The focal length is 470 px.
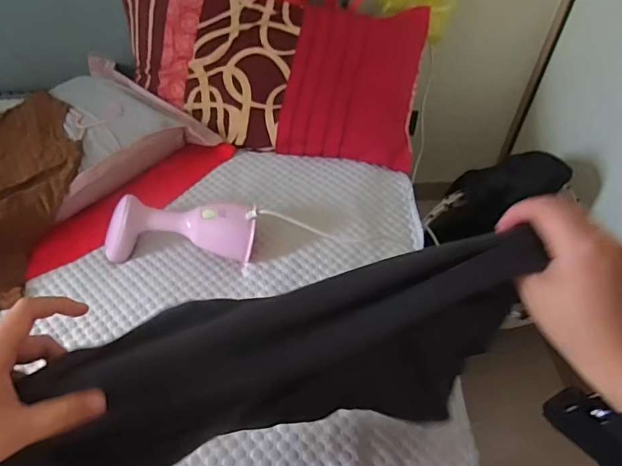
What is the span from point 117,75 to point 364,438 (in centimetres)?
95.9

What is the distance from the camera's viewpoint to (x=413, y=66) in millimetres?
1052

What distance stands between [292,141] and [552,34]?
673 millimetres

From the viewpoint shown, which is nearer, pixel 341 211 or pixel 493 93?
pixel 341 211

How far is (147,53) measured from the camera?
1.032 metres

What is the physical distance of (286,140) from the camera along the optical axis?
100.5cm

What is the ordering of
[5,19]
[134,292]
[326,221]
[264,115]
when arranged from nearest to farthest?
[134,292], [326,221], [264,115], [5,19]

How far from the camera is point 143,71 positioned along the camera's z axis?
1.045m

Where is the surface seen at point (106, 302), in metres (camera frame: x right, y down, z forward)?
(-0.352, 0.120, 0.752)

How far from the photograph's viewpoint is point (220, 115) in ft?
3.332

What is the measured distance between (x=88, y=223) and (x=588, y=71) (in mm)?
1149

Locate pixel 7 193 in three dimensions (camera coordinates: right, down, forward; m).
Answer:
(-0.543, -0.071, 0.773)

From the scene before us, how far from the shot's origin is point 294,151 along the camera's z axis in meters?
1.012

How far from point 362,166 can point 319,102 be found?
0.512 feet

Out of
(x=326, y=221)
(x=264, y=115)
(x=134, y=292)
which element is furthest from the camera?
(x=264, y=115)

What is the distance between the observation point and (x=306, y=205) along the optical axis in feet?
3.068

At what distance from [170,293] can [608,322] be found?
61.3 centimetres

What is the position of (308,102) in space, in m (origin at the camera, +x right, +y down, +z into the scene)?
(-0.013, -0.259, 0.985)

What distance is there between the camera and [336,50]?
989 mm

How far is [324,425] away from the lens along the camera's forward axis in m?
0.639

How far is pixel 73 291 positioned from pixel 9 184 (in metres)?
0.250

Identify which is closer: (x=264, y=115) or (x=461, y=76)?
(x=264, y=115)

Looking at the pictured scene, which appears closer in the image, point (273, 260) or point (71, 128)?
point (273, 260)
